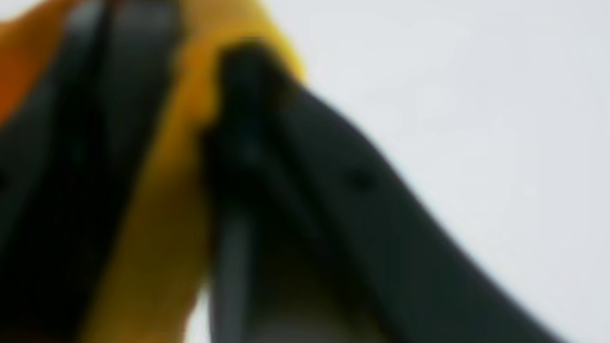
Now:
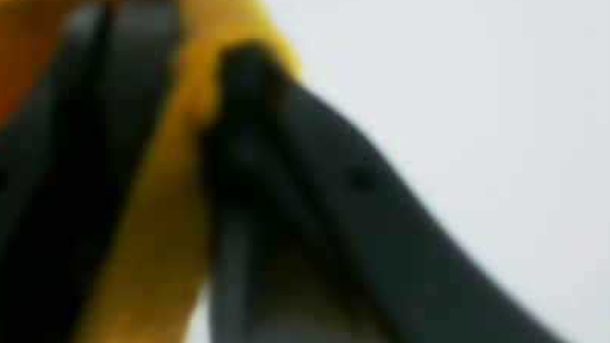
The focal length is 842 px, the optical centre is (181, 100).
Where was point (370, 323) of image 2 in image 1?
on the gripper
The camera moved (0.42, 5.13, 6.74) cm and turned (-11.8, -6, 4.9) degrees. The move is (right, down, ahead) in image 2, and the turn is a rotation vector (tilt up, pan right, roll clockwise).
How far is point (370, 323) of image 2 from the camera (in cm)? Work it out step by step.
In image 1: it moves with the camera, so can't triangulate
Estimated depth ~ 6.8 cm
